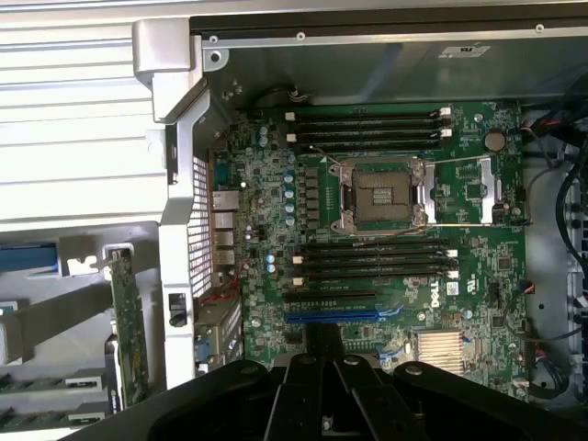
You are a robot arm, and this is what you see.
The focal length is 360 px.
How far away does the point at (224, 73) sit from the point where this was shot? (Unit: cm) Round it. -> Its depth is about 25 centimeters.
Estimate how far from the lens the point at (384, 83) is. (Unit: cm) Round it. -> The camera is 31 centimeters from the point at (384, 83).
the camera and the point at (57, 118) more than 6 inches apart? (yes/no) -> yes
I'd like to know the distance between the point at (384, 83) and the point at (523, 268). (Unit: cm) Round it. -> 23 centimeters
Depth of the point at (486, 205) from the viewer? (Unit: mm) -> Close to 309 millimeters.
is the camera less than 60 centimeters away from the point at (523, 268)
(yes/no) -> yes
